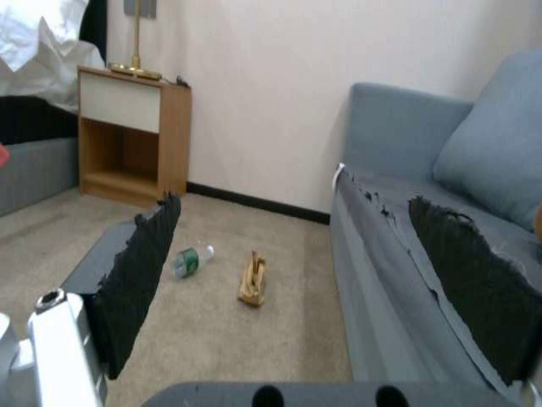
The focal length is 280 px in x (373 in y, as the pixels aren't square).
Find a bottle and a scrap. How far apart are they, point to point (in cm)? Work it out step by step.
Bottle: pixel (192, 262), depth ≈ 89.4 cm
Scrap: pixel (252, 278), depth ≈ 89.2 cm
Difference across the image ≈ 19.8 cm
Depth difference = 89.4 - 89.2 = 0.2 cm
Distance = √(difference across the image² + depth difference²) = √(19.8² + 0.2²) = 19.8 cm
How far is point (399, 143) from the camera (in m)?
1.259
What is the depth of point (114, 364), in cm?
7.3
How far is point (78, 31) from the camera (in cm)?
129.2
